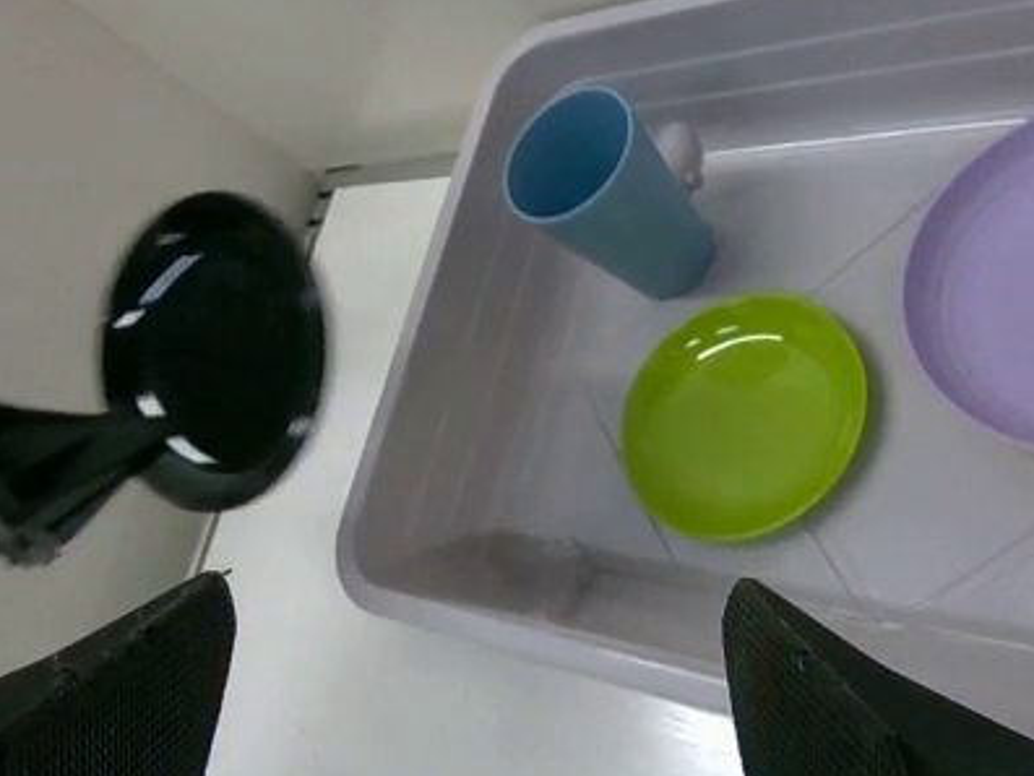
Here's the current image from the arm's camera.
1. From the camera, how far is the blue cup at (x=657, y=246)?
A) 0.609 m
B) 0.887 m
A
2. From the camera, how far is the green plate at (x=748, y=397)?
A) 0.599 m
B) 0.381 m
A
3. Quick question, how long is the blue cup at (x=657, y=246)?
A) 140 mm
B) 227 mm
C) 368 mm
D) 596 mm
A
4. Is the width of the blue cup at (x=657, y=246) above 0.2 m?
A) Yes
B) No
B
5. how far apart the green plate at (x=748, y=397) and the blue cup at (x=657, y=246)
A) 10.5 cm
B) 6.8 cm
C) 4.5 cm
A
